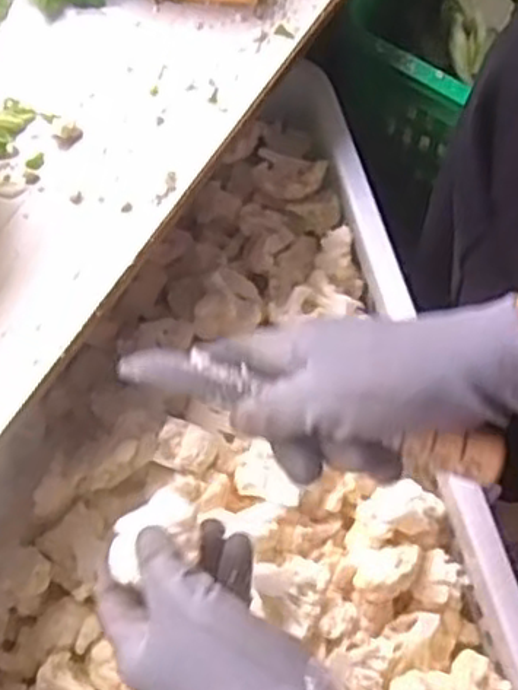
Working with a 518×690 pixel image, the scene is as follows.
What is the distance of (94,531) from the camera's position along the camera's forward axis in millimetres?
573

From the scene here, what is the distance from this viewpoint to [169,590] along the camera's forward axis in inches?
16.60

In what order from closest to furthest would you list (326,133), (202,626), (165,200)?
(202,626), (165,200), (326,133)

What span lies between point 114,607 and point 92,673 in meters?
0.120

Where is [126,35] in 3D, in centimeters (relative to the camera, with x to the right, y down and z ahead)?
(-9.0, -21.0, 59.1)

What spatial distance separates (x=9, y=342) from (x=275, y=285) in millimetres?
217

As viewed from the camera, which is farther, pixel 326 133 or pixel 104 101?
pixel 326 133

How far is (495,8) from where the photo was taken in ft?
2.349

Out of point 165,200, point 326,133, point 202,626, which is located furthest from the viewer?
point 326,133

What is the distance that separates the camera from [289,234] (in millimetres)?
663

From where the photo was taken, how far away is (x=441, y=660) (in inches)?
22.41

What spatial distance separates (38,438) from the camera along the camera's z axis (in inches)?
24.36

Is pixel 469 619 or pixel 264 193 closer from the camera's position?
pixel 469 619

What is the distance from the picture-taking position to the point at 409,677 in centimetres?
54.2

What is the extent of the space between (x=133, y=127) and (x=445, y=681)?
38.5cm

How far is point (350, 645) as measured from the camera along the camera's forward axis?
1.783ft

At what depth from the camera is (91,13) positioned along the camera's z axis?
0.598 meters

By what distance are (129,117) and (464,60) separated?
0.285 meters

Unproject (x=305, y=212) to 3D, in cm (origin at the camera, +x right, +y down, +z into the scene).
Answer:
(3.4, -10.0, 66.3)

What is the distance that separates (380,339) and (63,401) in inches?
11.53

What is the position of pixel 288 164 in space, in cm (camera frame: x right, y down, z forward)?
(2.2, -13.7, 66.8)

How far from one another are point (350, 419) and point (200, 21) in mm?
328

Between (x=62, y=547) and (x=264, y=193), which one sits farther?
(x=264, y=193)
